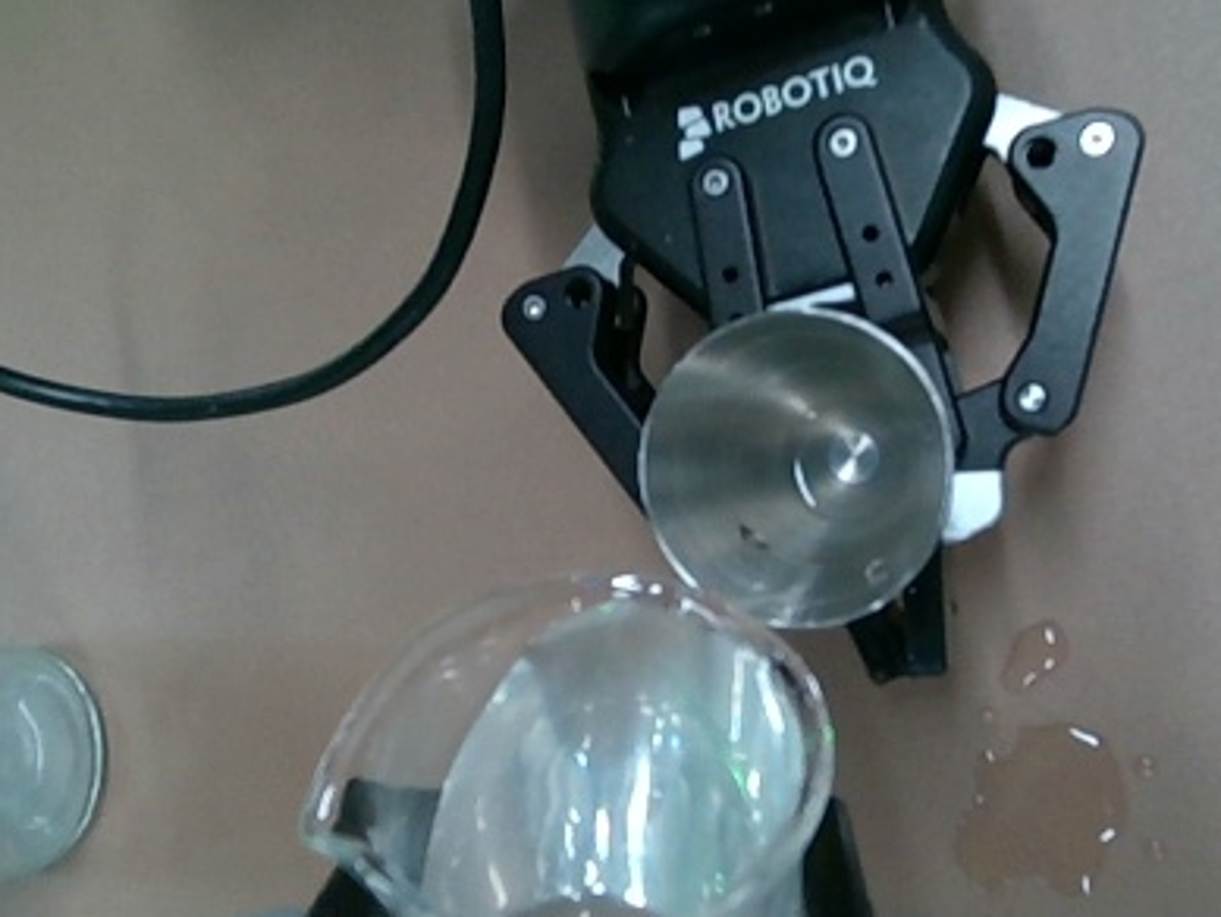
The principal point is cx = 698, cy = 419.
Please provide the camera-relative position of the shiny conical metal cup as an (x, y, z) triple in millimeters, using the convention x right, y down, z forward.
(15, 4, 185)
